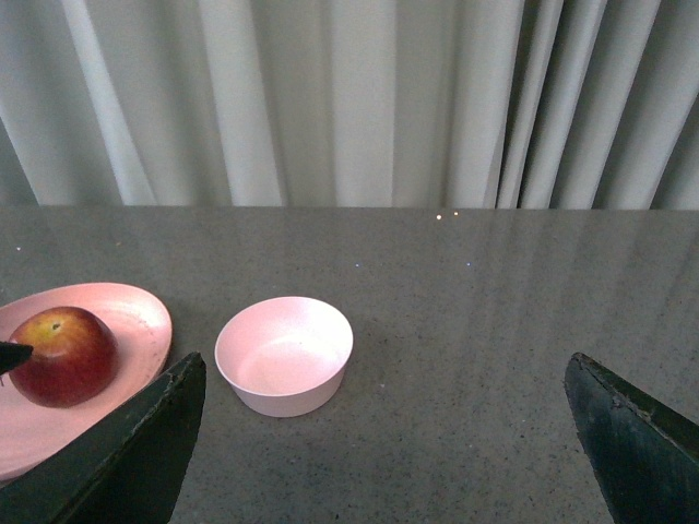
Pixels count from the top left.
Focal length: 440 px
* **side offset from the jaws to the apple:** 24cm to the left
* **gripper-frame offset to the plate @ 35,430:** 27cm to the left / 22cm down / 16cm forward
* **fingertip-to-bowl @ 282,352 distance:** 35cm
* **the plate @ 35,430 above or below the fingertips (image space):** below
